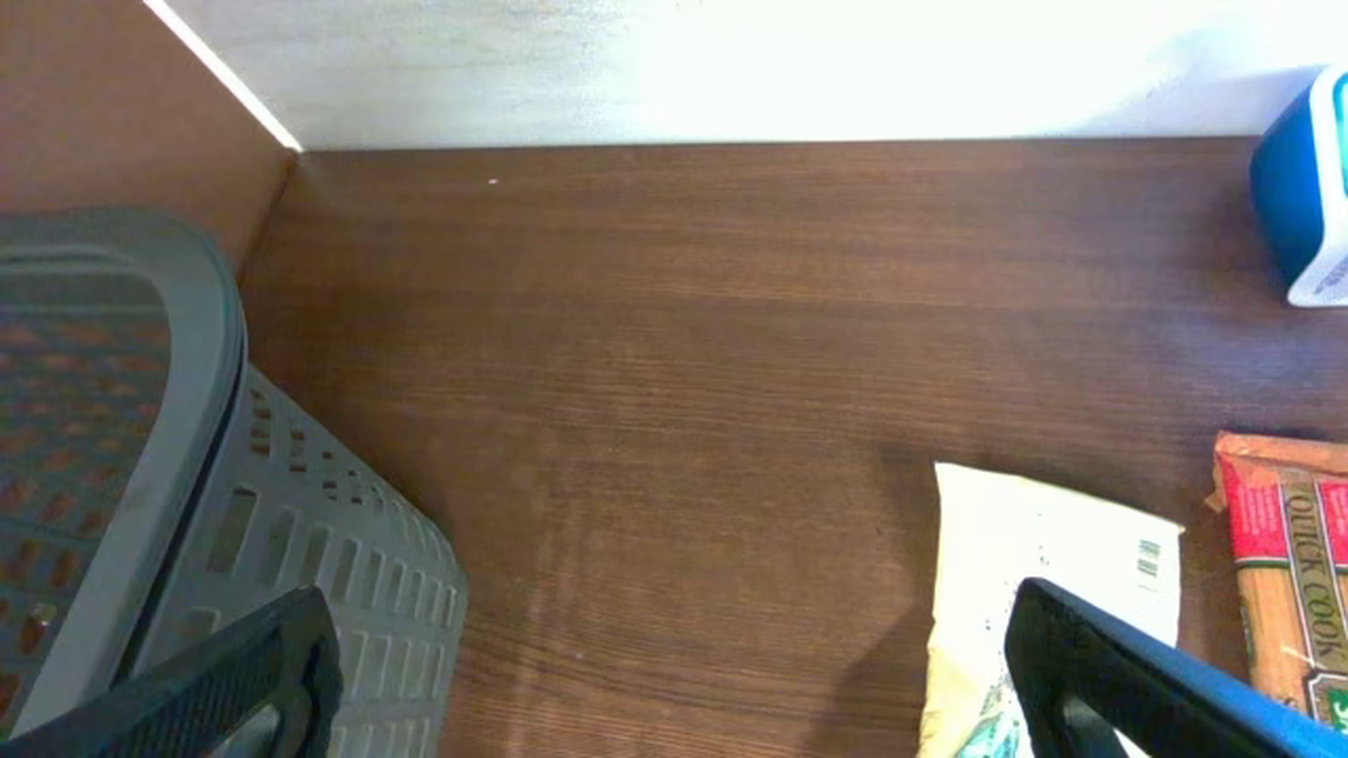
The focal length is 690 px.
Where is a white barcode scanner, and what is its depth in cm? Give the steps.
Location: (1298, 167)
Edges: (1299, 97), (1299, 304)
Span in pixels = 304 - 97 = 207 px
Real span ≈ 12.9 cm
Distance = focal length · real span / span in pixels = 690 · 12.9 / 207 = 43.0 cm
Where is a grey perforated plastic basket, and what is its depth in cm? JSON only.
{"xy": [298, 519], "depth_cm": 24.7}
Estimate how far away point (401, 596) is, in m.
0.335
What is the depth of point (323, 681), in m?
0.094
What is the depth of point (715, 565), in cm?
42.0
